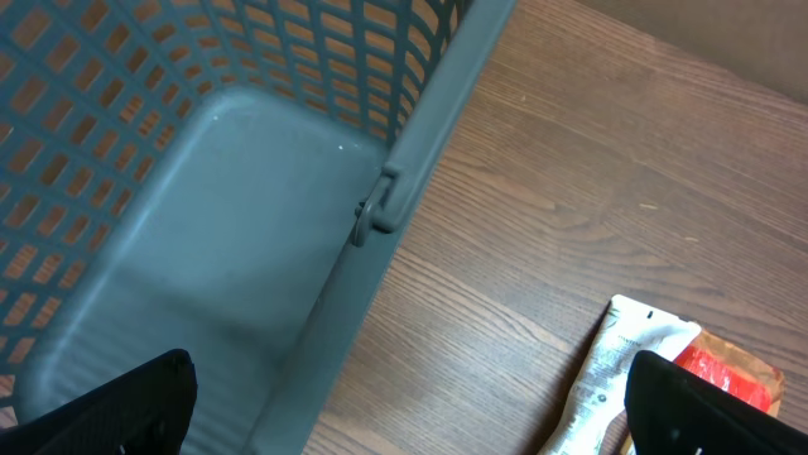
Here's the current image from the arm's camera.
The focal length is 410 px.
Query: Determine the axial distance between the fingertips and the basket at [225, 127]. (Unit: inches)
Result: 14.0 in
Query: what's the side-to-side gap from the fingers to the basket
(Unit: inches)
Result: Left by 7.4 in
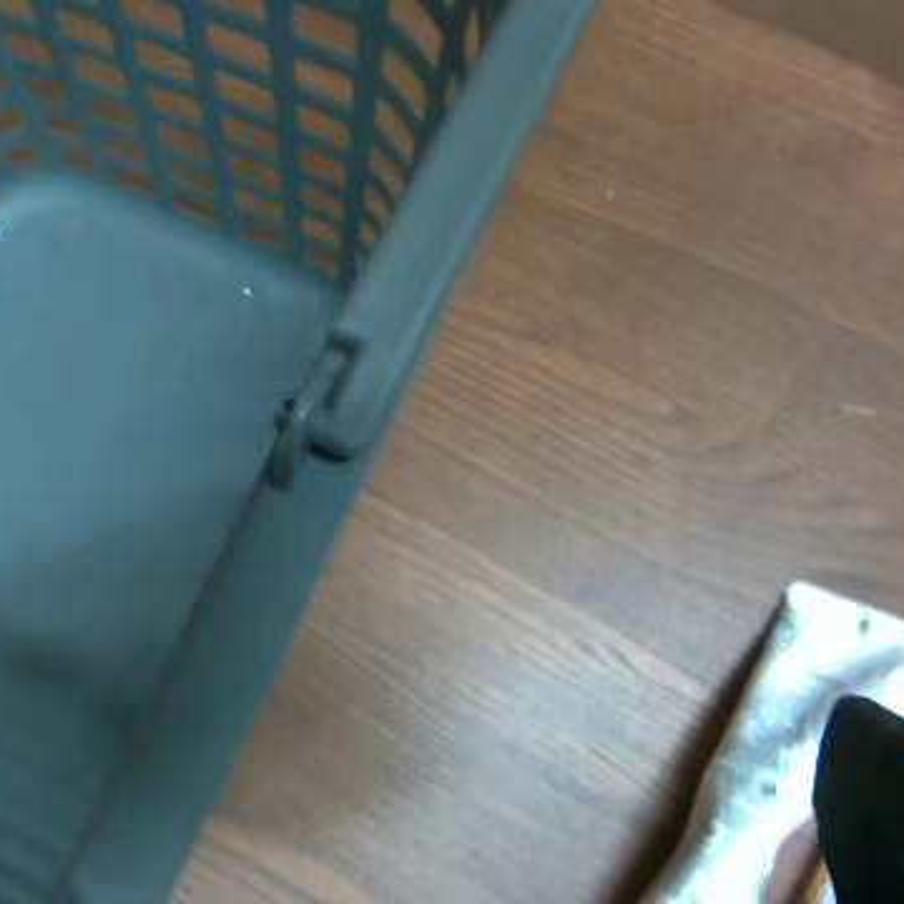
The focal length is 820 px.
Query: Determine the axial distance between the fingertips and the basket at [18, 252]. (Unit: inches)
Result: 13.9 in
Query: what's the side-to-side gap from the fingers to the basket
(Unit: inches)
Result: Left by 7.4 in
